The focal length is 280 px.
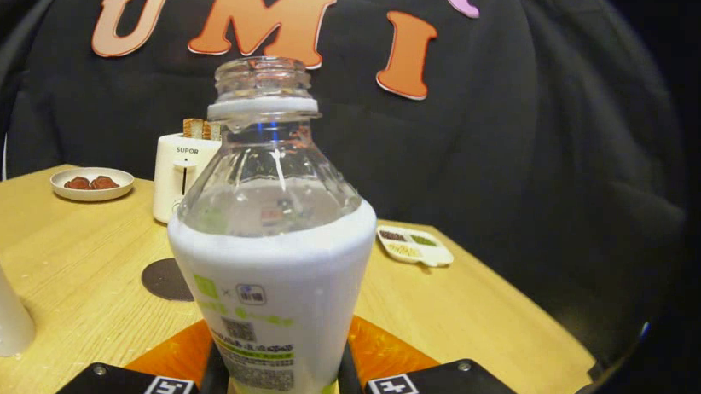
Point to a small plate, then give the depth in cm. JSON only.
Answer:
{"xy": [91, 183], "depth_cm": 39.9}

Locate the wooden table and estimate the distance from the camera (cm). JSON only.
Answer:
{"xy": [89, 289], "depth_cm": 18.3}

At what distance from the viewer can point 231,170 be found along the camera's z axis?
2.83 inches

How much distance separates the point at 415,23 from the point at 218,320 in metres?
0.892

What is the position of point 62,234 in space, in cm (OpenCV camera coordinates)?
(-41.5, 6.6, 24.3)

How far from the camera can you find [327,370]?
0.092m

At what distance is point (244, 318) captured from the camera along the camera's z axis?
6.7 centimetres

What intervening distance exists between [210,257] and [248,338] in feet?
0.116

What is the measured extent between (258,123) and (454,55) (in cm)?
86.7

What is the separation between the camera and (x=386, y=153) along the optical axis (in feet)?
2.413

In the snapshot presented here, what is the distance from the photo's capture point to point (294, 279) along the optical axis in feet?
0.208

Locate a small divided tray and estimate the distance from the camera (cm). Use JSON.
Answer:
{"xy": [415, 246], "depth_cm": 55.3}

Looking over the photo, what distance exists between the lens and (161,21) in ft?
1.590

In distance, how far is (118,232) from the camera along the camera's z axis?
1.029ft

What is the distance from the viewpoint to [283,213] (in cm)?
6.7

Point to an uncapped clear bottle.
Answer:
(271, 256)

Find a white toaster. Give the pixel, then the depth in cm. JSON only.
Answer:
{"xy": [181, 173], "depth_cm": 35.5}

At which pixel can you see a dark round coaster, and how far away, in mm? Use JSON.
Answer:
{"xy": [165, 279], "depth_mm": 261}

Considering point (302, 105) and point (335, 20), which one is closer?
point (302, 105)

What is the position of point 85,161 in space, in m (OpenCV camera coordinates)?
(-0.784, -0.131, 0.555)

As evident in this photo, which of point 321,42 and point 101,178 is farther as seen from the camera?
point 321,42

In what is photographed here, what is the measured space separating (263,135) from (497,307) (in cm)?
50.5

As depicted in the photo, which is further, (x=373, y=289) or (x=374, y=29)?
(x=374, y=29)
